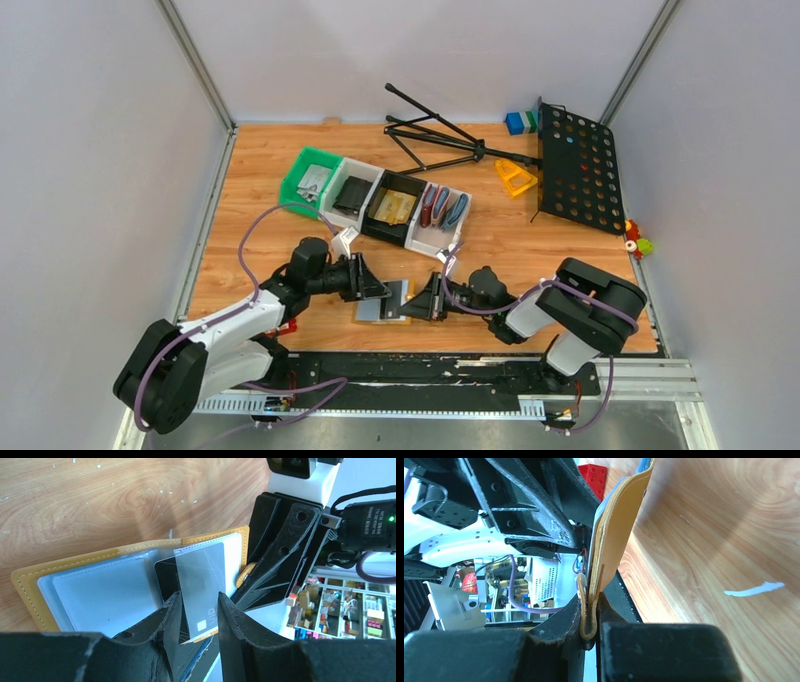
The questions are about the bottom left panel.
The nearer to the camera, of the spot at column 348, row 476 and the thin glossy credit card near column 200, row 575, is the thin glossy credit card near column 200, row 575.
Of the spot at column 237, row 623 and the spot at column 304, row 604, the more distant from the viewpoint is the spot at column 304, row 604.
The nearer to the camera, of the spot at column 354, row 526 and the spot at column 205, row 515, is the spot at column 354, row 526.
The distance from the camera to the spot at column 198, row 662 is 0.316 metres.
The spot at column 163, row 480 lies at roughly 0.213 metres from the camera.
